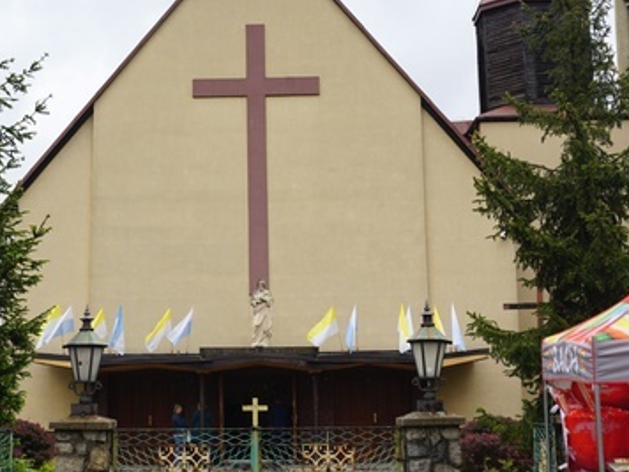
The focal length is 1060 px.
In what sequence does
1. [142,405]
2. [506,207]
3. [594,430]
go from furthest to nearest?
1. [142,405]
2. [506,207]
3. [594,430]

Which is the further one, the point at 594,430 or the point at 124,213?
the point at 124,213

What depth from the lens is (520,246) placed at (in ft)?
45.1

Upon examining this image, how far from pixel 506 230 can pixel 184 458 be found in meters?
5.21

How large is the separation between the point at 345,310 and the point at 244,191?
160 inches

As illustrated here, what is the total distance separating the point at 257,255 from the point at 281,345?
7.93 ft

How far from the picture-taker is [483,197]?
14652 mm

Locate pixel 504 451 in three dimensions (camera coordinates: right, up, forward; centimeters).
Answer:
(304, -347, 1729)

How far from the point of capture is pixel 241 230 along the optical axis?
2762 centimetres

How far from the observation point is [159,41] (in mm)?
28517

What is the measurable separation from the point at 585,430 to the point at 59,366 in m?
18.9

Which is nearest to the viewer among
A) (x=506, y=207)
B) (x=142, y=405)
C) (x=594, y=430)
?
(x=594, y=430)

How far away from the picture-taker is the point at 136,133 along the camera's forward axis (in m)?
28.1

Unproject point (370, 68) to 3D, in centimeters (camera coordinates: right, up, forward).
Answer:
(150, 455, 2870)

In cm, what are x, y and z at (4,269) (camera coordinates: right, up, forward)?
(-380, -41, 1276)

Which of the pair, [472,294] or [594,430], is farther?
[472,294]

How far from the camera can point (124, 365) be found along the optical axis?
2559 cm

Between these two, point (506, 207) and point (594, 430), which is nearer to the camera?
point (594, 430)

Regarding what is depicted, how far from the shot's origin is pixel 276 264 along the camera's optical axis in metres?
27.5

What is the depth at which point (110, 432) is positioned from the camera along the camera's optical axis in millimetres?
11166

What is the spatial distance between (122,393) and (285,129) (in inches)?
319

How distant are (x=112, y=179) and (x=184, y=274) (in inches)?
127

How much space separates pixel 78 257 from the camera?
2777cm
